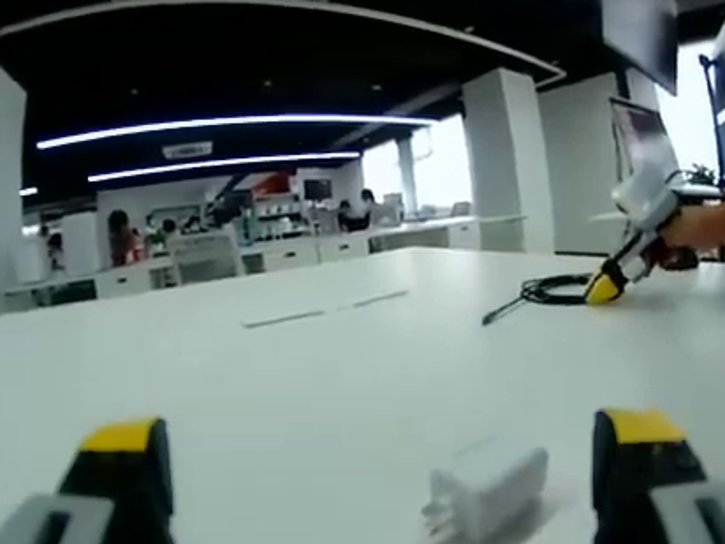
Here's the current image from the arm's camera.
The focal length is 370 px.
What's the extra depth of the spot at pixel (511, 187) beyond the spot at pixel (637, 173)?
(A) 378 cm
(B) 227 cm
A
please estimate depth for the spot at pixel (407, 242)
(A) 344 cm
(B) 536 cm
A
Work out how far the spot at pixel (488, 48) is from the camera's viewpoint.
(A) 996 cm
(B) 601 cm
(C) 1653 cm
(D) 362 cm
D
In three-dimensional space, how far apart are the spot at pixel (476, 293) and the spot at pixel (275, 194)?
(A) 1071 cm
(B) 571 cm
B
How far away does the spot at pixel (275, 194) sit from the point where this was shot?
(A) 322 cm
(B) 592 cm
B
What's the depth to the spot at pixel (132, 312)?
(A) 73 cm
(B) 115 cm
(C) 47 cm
A
